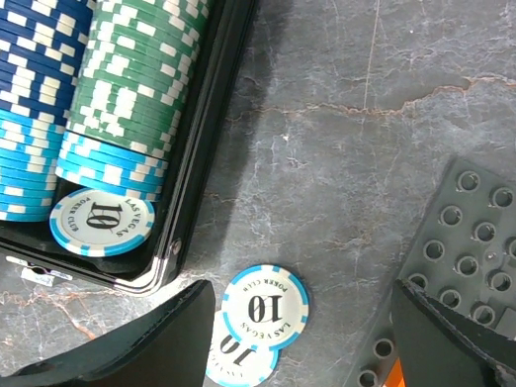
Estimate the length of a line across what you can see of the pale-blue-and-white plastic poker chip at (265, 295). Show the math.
Actual size ≈ 3.8 cm
Opposite edges: (263, 347), (267, 264)
Apparent size = √((267 − 263)² + (347 − 264)²) = 83 px
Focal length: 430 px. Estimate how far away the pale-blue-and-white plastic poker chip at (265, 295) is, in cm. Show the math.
Distance = focal length × actual size ÷ apparent size = 430 × 3.8 ÷ 83 = 19.7 cm
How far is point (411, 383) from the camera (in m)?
0.122
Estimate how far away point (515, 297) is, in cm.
18.3
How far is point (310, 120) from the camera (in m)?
0.192
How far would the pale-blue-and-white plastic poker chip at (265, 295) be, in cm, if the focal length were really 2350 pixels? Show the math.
Distance = focal length × actual size ÷ apparent size = 2350 × 3.8 ÷ 83 = 107.6 cm
